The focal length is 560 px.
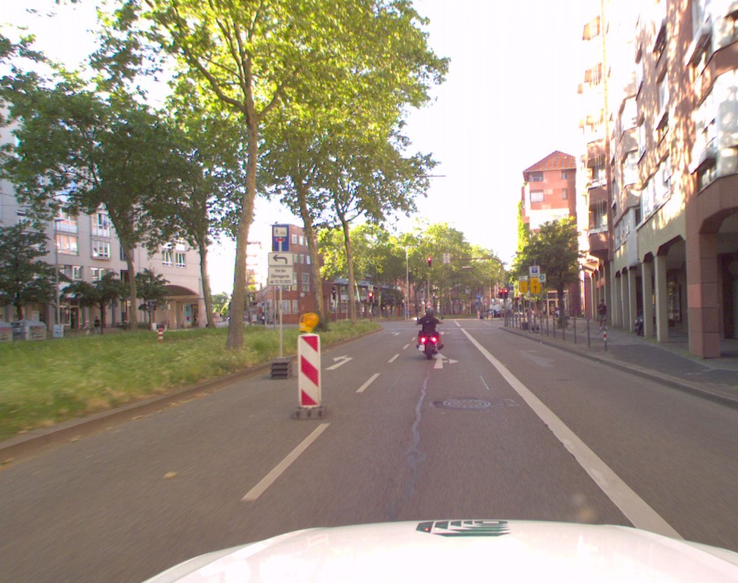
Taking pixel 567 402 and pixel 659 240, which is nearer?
pixel 567 402

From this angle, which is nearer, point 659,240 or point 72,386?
point 72,386

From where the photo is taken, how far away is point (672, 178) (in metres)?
16.0

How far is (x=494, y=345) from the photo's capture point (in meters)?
23.9

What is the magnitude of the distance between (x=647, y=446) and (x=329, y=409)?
4822 mm

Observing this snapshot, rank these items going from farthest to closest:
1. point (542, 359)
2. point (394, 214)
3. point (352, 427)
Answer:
point (394, 214) > point (542, 359) > point (352, 427)

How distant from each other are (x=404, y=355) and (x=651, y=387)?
10490 mm

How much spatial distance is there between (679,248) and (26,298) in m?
44.9

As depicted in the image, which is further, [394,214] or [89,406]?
[394,214]

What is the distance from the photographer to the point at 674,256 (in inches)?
715

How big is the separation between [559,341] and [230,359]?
1494cm

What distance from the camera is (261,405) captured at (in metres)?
9.67

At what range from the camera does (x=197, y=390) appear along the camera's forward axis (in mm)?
10992

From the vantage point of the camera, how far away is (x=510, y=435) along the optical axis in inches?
258

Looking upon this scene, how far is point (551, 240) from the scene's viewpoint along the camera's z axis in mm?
34396

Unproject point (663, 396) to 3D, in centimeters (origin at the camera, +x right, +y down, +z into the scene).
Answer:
(520, 182, 910)

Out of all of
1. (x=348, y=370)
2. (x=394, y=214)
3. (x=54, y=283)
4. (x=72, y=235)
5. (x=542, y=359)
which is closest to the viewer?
(x=348, y=370)

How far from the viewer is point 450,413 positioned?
27.0ft

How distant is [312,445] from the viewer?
6.70m

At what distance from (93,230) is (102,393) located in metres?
55.5

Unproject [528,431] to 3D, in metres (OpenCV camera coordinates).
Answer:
(2.03, 1.75, 6.76)

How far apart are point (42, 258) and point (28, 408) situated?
4198cm

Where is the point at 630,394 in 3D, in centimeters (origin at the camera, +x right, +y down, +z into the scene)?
(470, 183, 934)
